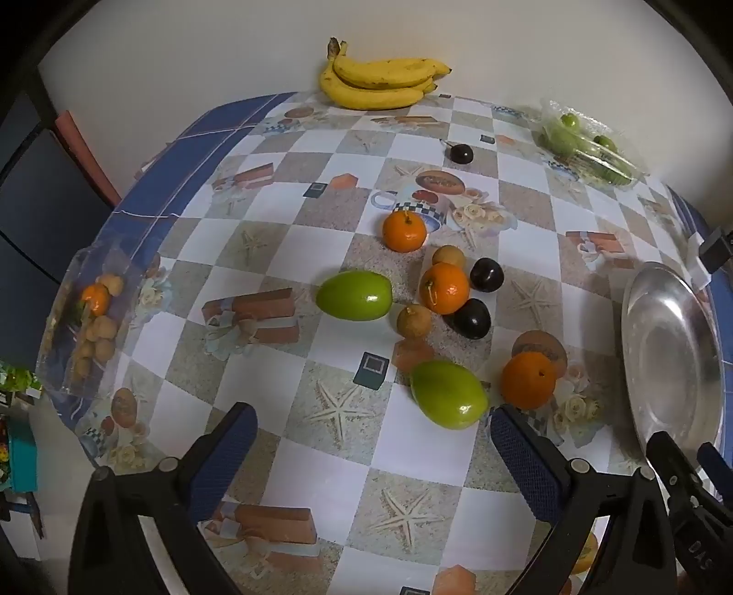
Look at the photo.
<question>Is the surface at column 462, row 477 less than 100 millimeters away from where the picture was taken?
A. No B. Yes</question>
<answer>A</answer>
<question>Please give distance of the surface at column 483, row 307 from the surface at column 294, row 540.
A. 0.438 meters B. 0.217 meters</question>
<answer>B</answer>
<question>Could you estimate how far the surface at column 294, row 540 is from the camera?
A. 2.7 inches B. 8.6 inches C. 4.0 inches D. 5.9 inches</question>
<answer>D</answer>
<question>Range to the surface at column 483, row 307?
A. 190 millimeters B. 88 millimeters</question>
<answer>A</answer>
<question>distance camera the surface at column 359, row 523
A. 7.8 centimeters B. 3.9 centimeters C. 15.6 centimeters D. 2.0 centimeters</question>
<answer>C</answer>
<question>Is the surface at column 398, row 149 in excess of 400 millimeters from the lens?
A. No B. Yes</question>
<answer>A</answer>
